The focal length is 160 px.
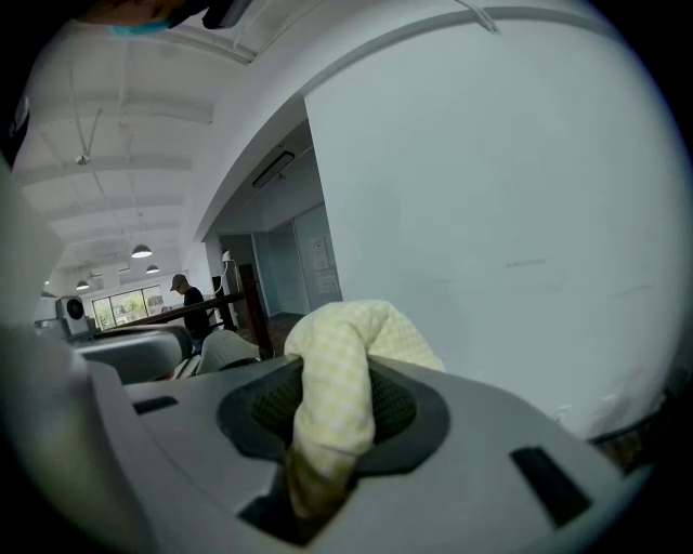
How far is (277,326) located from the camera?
342.2 cm

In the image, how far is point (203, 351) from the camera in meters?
0.910

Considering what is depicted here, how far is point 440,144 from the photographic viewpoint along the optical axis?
1.318 ft

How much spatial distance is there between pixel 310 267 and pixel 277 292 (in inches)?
62.41

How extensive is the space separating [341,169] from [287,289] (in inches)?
156.12

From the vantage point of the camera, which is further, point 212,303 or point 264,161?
point 264,161

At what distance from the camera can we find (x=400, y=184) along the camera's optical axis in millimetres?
513

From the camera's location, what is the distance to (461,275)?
0.450m

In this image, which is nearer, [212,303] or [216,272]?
[212,303]

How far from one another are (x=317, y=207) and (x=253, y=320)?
8.319 ft

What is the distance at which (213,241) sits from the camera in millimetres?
3204

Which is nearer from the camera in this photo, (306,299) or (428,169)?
(428,169)

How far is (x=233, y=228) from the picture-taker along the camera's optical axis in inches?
141.11

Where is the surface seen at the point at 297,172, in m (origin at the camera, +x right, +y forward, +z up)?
(-0.892, 3.212, 2.279)

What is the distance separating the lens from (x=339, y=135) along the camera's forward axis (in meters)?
0.599

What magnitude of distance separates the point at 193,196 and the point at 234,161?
83.54 inches

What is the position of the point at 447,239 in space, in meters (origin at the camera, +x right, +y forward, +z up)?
(0.351, 0.460, 0.115)
